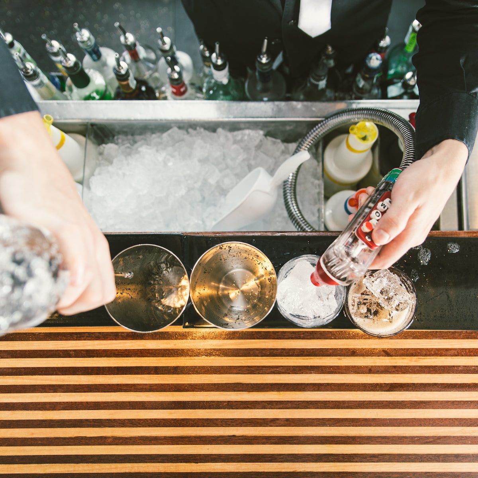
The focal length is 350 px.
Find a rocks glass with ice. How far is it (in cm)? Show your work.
Location: (382, 302)
Opposite edges: (345, 311), (415, 294)
Size in the image = √((415 - 345)² + (311 - 294)²) = 72 px
True size ≈ 8.5 cm
Distance from the camera = focal length × true size / size in the image = 350 × 8.5 / 72 = 41.3 cm
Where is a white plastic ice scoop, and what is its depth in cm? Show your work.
Location: (256, 195)
Opposite edges: (213, 230), (308, 151)
Size in the image = √((308 - 213)² + (230 - 151)²) = 124 px
True size ≈ 17.4 cm
Distance from the camera = focal length × true size / size in the image = 350 × 17.4 / 124 = 49.1 cm
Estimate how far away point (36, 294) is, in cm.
24.2
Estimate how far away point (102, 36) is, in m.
0.836
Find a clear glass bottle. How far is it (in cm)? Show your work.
Location: (96, 55)
Opposite edges: (74, 23), (116, 86)
Size in the image = √((116 - 74)² + (86 - 23)²) = 76 px
True size ≈ 13.1 cm
Distance from the camera = focal length × true size / size in the image = 350 × 13.1 / 76 = 60.3 cm
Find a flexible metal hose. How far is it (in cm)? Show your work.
Location: (334, 124)
Opposite edges: (283, 194), (395, 113)
Size in the image = √((395 - 283)² + (194 - 113)²) = 138 px
True size ≈ 20.3 cm
Distance from the camera = focal length × true size / size in the image = 350 × 20.3 / 138 = 51.5 cm
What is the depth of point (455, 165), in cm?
38.9
